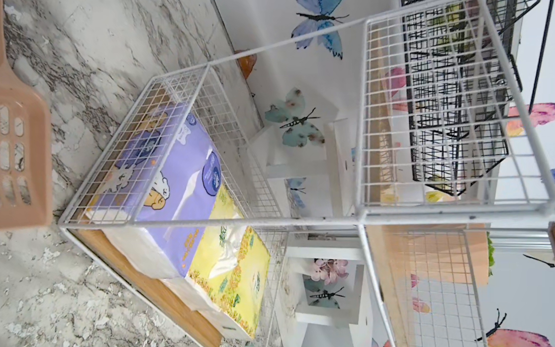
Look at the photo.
Euclidean the surface at <110, 192>–the surface at <346, 123> (cm) ... 46.6
Euclidean the surface at <249, 63>–the surface at <280, 271> (cm) ... 38.1
Euclidean the surface at <7, 297>–the surface at <522, 50> (cm) ... 65.9
distance from camera to the surface at <7, 297> (cm) ... 21.5
the surface at <126, 171>/the surface at <249, 63> closer to camera ... surface at <126, 171>
